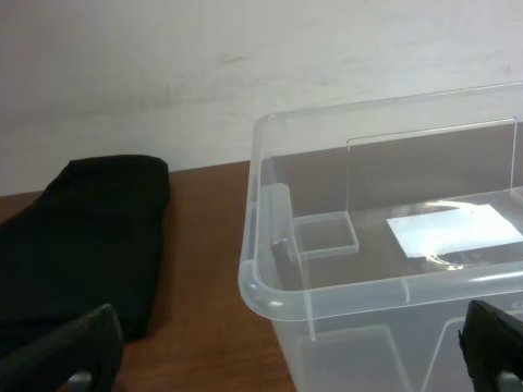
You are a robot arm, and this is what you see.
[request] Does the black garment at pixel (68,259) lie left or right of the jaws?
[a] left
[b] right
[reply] a
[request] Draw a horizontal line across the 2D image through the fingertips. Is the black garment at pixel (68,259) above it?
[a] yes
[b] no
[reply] a
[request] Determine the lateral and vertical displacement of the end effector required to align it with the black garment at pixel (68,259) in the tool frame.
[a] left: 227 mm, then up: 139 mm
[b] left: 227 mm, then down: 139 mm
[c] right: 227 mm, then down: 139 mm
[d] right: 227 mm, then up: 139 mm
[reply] b
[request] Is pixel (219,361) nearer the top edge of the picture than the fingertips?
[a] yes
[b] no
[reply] b
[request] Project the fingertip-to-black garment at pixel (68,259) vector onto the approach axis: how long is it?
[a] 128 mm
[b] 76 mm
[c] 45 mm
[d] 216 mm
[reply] d
